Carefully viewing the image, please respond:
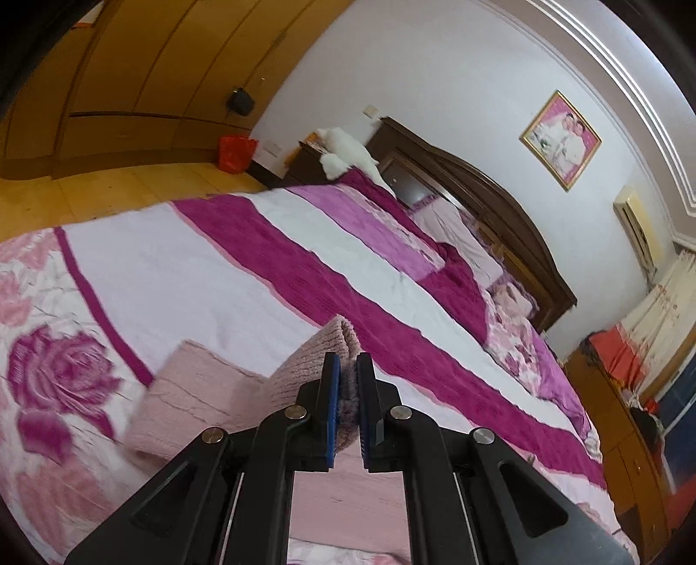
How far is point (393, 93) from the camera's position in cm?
154.0

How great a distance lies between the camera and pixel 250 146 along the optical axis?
180.2 centimetres

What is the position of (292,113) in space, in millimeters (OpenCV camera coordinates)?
(-440, -1424, 1765)

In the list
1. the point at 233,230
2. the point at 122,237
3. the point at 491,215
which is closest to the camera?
the point at 122,237

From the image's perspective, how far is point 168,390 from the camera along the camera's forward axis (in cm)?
16.3

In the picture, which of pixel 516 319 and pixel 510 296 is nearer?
pixel 516 319

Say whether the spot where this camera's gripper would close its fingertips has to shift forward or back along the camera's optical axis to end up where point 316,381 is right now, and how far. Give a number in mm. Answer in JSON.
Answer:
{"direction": "back", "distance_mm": 26}

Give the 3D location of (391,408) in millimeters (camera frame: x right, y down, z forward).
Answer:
(14, 38, 81)

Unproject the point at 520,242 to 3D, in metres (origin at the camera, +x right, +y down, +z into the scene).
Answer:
(1.278, -0.362, 1.658)

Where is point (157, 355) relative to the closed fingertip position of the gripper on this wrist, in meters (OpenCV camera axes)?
(-0.161, 0.019, 0.049)

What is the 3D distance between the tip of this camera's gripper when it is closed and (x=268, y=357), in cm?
15.5

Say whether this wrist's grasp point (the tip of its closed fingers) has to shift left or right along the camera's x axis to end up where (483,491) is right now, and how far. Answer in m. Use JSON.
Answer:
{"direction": "right", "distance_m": 0.034}

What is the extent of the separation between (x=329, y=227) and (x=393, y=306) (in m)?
0.28

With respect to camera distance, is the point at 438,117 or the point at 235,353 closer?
the point at 235,353

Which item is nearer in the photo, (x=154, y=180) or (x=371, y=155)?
(x=154, y=180)

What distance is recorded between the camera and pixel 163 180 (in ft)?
3.97

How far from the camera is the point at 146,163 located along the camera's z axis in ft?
3.75

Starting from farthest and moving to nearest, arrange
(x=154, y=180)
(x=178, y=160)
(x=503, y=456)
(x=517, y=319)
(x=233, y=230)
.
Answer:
1. (x=178, y=160)
2. (x=154, y=180)
3. (x=517, y=319)
4. (x=233, y=230)
5. (x=503, y=456)

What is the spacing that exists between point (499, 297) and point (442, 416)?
1.16m

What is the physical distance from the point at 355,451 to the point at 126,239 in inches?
13.64

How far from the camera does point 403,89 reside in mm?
1511

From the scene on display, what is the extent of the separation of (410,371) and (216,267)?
0.32 metres

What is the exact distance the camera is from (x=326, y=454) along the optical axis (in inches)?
2.61

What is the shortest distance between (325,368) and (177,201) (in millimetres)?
419

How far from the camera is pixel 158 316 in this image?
0.21m

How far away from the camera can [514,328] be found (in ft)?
3.21

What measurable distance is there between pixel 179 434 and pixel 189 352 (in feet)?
0.26
